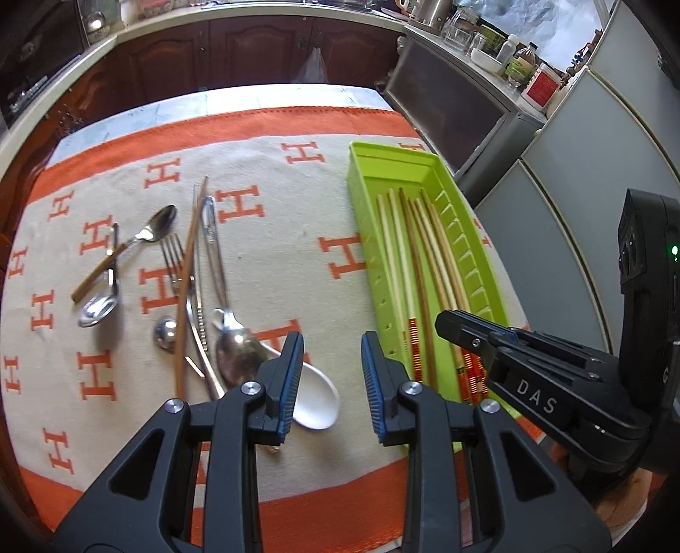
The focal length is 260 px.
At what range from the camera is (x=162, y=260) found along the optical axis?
0.671 ft

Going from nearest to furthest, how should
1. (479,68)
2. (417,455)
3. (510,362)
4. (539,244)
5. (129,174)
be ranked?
(417,455), (510,362), (129,174), (539,244), (479,68)

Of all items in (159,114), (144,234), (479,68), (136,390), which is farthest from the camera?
(479,68)

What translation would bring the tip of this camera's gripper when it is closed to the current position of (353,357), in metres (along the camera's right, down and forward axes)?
(0.017, 0.038, 0.074)

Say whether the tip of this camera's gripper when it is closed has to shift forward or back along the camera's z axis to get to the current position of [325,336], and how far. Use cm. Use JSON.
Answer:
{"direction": "forward", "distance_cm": 7.7}

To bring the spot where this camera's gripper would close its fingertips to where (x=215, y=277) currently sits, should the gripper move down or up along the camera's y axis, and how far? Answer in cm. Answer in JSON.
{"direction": "up", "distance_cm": 2.6}

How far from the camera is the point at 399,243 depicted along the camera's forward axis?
10.17 inches

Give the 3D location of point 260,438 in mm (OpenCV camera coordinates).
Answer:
(-22, 52, 65)

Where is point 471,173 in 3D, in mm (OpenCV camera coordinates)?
(407, -275, 655)

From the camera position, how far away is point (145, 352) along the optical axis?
0.167m

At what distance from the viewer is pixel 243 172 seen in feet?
0.882

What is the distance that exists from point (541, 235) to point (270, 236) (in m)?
0.607

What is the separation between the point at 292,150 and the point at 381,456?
1.103 ft

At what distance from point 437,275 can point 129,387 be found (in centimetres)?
30.4

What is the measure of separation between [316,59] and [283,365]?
1.050 metres

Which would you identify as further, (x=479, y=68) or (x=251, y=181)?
(x=479, y=68)

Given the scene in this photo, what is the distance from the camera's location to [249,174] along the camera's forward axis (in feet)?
0.882

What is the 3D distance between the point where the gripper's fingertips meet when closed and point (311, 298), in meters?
0.092

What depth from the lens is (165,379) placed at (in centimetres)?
16.2

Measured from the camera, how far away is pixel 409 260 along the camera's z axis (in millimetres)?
256

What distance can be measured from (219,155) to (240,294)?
18.0 centimetres

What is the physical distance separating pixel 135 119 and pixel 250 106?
8.20 inches

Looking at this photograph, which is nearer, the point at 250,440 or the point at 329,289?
the point at 250,440

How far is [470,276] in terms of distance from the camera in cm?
24.2

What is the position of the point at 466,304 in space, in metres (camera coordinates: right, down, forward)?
(0.136, 0.038, 0.240)

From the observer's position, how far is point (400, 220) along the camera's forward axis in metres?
0.277

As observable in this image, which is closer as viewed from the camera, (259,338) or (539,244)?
(259,338)
